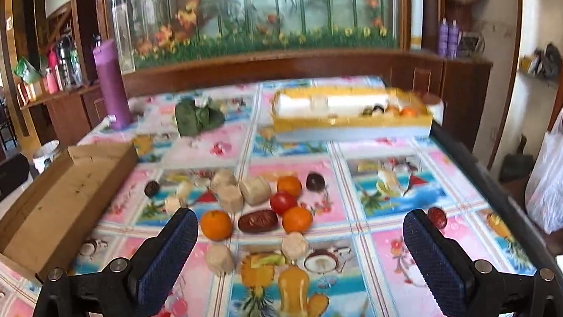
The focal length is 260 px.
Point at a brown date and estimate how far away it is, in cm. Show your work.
Position in the image: (258, 221)
Endpoints: (237, 226), (278, 217)
Size in pixels = √((278 − 237)² + (226 − 217)²) = 42 px
Physical size ≈ 4.6 cm
Depth = focal length × physical size / size in pixels = 260 × 4.6 / 42 = 28.5 cm
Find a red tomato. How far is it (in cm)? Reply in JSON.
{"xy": [283, 202], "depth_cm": 28.7}
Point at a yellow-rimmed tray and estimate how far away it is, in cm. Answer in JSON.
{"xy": [346, 123], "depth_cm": 42.6}
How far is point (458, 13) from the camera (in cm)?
128.1
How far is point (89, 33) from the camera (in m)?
1.209
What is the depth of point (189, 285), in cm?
20.6
